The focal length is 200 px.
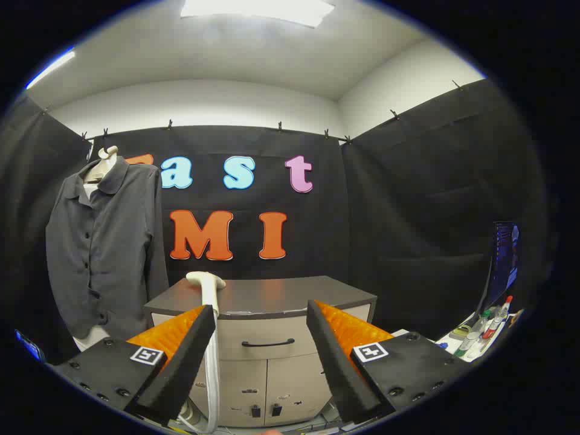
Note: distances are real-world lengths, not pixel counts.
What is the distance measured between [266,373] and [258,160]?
1.279m

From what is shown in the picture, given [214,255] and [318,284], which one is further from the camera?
[214,255]

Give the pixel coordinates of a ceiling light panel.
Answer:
(256, 9)

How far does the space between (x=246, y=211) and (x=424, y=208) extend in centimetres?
102.6

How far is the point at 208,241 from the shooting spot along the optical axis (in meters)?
1.057

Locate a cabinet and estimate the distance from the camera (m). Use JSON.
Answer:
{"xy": [262, 296], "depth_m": 0.488}

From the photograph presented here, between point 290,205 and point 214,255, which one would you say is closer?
point 214,255

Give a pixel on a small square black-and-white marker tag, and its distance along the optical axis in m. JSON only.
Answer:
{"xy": [147, 355], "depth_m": 0.047}

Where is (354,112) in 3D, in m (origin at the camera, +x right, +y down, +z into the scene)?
(0.810, -1.402, 1.932)

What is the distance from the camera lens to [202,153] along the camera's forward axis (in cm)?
113.3

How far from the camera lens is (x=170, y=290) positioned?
1.418 ft

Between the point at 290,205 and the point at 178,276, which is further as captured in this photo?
the point at 290,205

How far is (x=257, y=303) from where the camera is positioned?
43.3 cm

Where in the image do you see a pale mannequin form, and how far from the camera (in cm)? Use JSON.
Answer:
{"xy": [101, 164], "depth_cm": 41.3}

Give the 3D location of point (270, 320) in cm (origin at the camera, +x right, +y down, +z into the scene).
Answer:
(-3.4, 25.9, 38.0)

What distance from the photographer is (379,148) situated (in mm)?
1168

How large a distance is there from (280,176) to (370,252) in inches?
31.78

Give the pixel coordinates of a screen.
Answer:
[504, 260]

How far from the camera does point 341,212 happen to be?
1.361m

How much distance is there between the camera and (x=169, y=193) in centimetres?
101.1

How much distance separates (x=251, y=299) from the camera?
46.1cm

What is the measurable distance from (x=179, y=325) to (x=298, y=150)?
4.664 feet

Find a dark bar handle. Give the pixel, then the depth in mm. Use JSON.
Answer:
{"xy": [267, 344], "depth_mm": 371}
